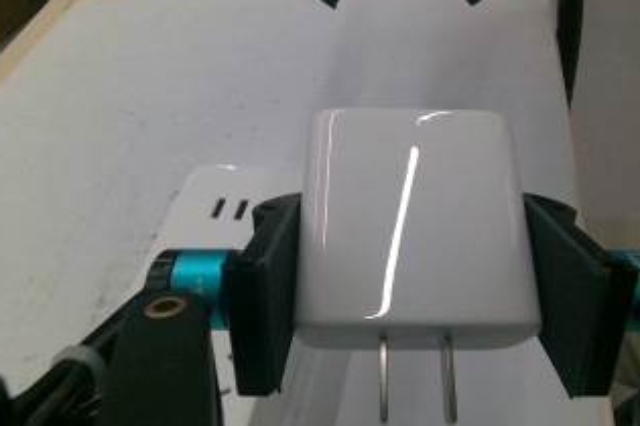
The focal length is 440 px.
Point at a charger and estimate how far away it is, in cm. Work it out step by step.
Location: (415, 270)
Endpoints: (299, 262), (530, 269)
Size in pixels = √((530 - 299)² + (269 - 262)²) = 231 px
Physical size ≈ 4.1 cm
Distance = focal length × physical size / size in pixels = 440 × 4.1 / 231 = 7.8 cm
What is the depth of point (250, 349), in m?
0.073
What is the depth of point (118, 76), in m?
0.388
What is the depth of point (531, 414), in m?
0.182
